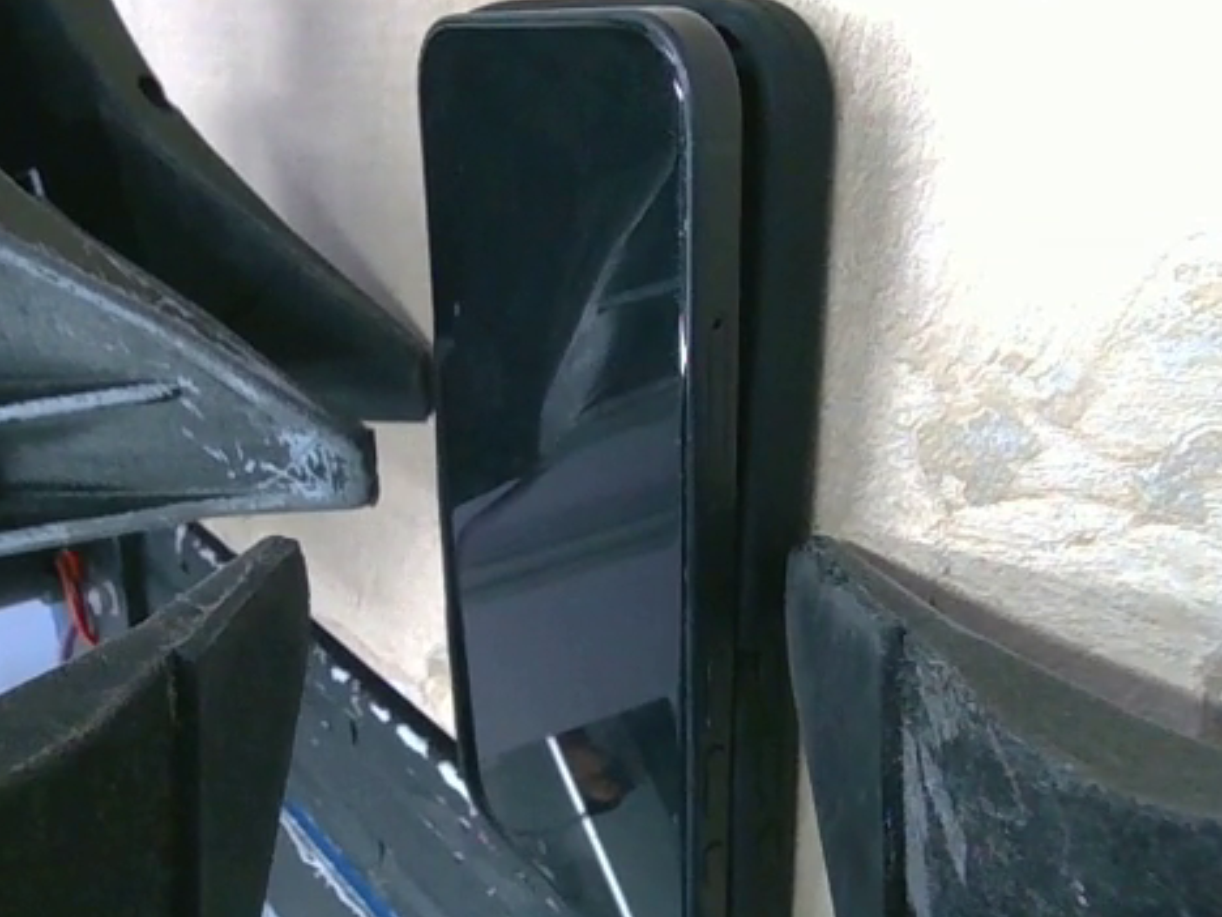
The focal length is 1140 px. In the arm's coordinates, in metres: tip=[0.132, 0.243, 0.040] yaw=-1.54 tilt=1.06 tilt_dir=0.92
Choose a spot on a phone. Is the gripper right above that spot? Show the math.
Phone: pixel (625, 772)
Going straight down, the gripper lands at: (619, 538)
Gap right in the picture ~ 0.001 m
Gap up in the picture ~ -0.037 m
Picture right, in the arm's axes = (cos(yaw), sin(yaw)) = (cos(-1.54), sin(-1.54)) = (0.031, -1.000)
Picture up, in the arm's axes = (-sin(yaw), cos(yaw)) = (1.000, 0.031)
Move = gap right * picture right + gap up * picture up = 0.001 * (0.031, -1.000) + (-0.037) * (1.000, 0.031) = (-0.037, -0.002) m
Target = tip + move = (0.132, 0.243) + (-0.037, -0.002) = (0.095, 0.241) m
Length of the move = sqrt((-0.037)**2 + (-0.002)**2) = 0.037 m
Lined up (within 0.02 m)? 0.037 >= 0.02, so no
